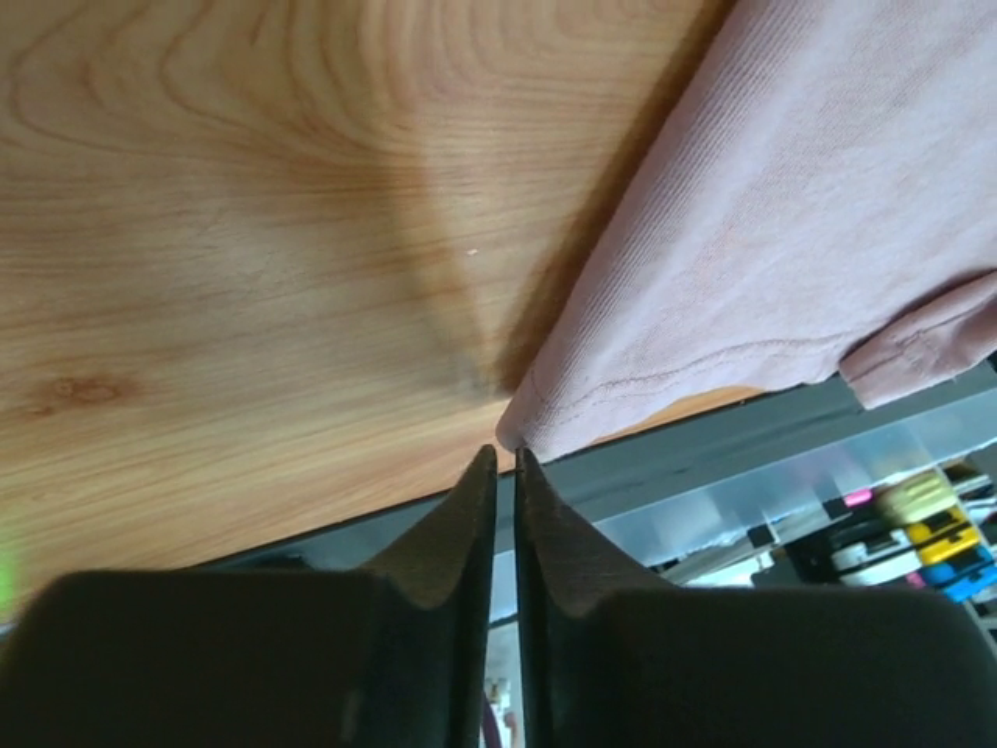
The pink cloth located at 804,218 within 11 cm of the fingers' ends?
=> yep
